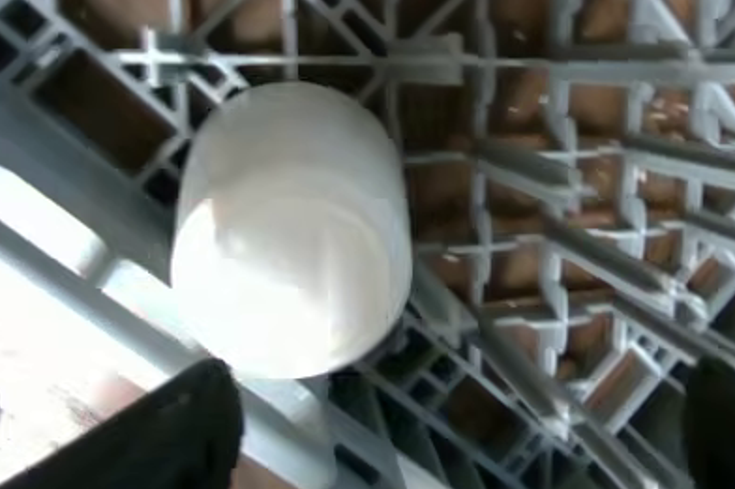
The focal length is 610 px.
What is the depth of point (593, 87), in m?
0.277
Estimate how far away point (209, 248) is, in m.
0.142
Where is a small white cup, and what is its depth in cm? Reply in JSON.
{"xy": [293, 227], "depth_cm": 14.6}
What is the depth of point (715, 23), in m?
0.283
